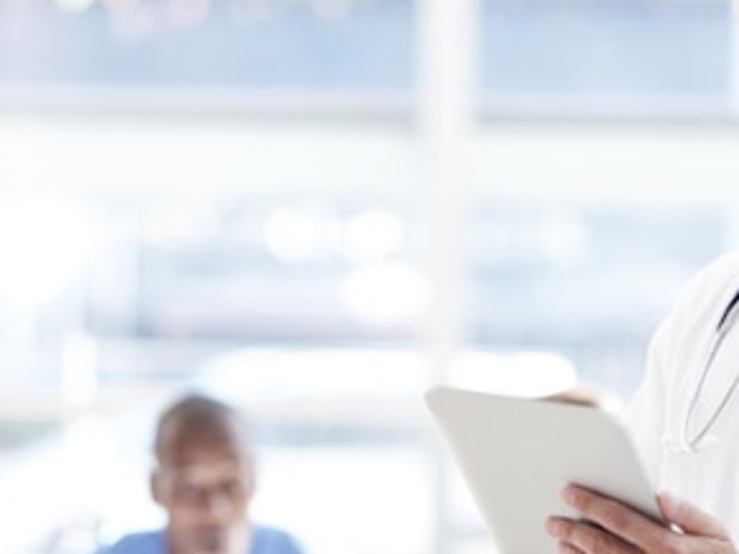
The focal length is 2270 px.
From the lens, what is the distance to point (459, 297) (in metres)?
6.19

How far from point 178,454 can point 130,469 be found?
1781 millimetres

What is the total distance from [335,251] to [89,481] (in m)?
0.92

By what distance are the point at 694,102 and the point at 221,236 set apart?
1.34 meters

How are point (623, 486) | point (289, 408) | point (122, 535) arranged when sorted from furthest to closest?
1. point (289, 408)
2. point (122, 535)
3. point (623, 486)

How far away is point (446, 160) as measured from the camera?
6.19 m

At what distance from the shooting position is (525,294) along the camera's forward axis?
6265mm

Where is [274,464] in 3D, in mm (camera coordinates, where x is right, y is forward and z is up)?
(-260, 6210, -513)

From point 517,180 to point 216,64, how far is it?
883 millimetres

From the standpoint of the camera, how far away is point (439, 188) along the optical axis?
244 inches

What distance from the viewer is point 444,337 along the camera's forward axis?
6188mm

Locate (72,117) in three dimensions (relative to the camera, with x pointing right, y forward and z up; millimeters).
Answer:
(-819, 6269, 439)

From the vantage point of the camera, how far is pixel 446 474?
613 cm

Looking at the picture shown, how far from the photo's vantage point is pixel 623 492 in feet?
6.04

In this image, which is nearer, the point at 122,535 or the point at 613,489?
the point at 613,489

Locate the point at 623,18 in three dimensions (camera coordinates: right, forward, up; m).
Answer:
(0.69, 6.26, 0.70)

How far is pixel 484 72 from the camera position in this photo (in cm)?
624

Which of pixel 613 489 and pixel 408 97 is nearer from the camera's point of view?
pixel 613 489

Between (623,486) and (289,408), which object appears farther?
(289,408)

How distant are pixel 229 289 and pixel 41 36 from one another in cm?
87

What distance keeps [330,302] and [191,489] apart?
193cm

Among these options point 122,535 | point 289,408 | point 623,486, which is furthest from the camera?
point 289,408

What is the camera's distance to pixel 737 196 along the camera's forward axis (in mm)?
6222
